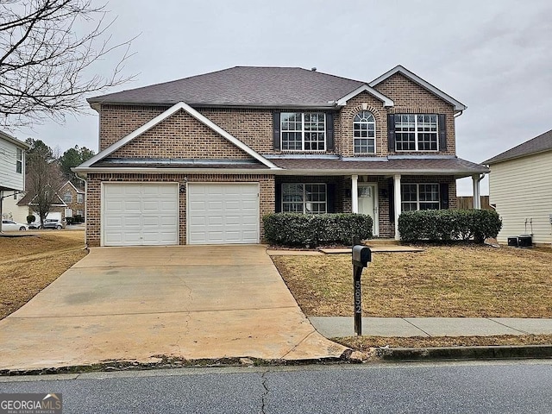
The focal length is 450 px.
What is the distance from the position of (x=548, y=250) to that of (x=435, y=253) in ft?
26.1

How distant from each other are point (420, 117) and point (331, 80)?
4.80m

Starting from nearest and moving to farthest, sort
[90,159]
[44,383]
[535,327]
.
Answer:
[44,383] < [535,327] < [90,159]

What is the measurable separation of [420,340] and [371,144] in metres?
13.2

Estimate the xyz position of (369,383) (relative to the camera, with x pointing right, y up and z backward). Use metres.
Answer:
(1.00, -1.89, -4.80)

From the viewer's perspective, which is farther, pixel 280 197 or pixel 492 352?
pixel 280 197

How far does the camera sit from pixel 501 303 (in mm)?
8719

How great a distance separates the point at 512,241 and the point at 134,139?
17380 millimetres

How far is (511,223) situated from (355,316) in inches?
805

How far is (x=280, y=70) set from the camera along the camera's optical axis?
2255cm

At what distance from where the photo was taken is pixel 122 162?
1544 centimetres

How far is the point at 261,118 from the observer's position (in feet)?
59.6

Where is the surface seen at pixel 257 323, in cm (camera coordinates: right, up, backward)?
(-30, -188, -725)

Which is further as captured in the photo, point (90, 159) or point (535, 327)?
point (90, 159)

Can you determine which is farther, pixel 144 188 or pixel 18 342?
pixel 144 188

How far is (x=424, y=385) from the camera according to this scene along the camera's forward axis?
473 cm

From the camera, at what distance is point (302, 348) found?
19.4 ft

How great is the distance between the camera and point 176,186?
15734mm

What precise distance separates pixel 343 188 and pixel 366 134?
253 centimetres

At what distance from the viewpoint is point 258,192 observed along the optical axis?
16.1 m

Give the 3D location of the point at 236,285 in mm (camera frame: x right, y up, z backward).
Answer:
(-868, -1745, -9914)

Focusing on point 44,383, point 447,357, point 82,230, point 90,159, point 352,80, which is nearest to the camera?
point 44,383

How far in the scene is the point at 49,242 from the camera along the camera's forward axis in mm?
21203
